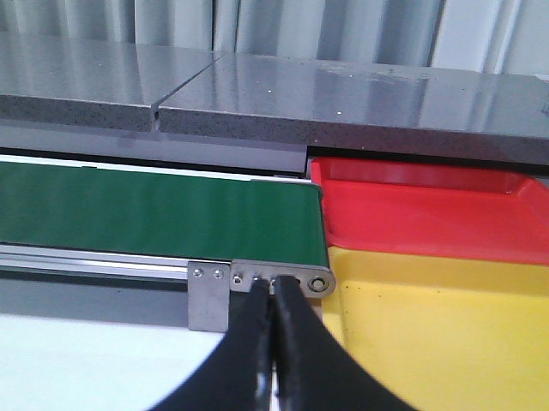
Could you estimate how much farther the surface at (286, 45) is from the camera than the surface at (202, 349)? Estimated 85.6 cm.
depth from camera for the surface at (190, 119) The surface at (190, 119) sits about 60.8 cm away.
the surface at (261, 271) or the surface at (58, 41) nearer to camera Closer: the surface at (261, 271)
The surface at (205, 26): how much farther than the surface at (455, 267)? Depth difference is 73.6 cm.
